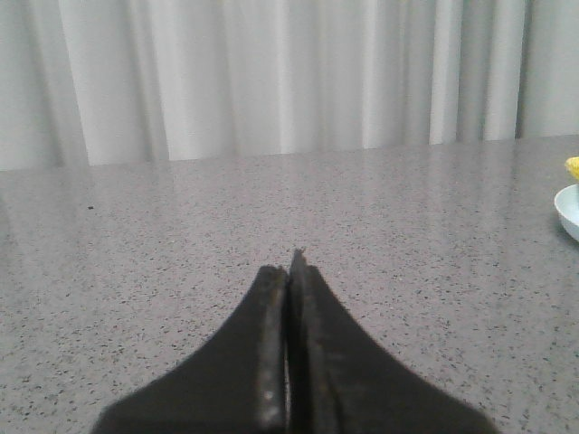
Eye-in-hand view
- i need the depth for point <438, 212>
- 433 millimeters.
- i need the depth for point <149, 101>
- 701 millimeters.
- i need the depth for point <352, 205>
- 467 millimeters.
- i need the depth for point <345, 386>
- 66 millimeters.
